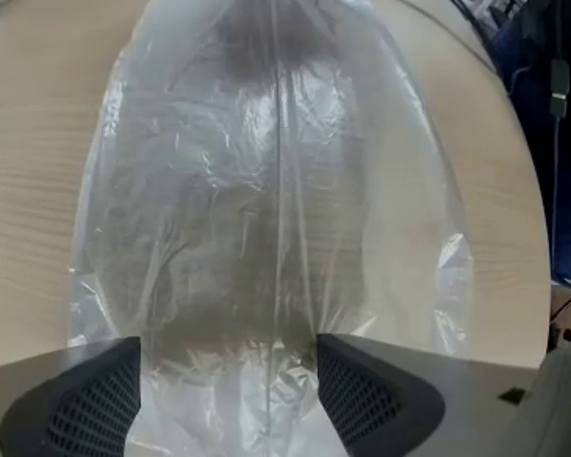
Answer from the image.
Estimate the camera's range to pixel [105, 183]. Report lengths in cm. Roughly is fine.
10 cm
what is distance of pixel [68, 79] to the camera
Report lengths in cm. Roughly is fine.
11 cm
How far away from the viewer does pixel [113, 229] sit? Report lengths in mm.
99 mm
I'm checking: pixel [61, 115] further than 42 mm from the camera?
yes
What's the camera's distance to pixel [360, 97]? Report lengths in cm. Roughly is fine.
15 cm
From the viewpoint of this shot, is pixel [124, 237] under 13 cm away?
yes
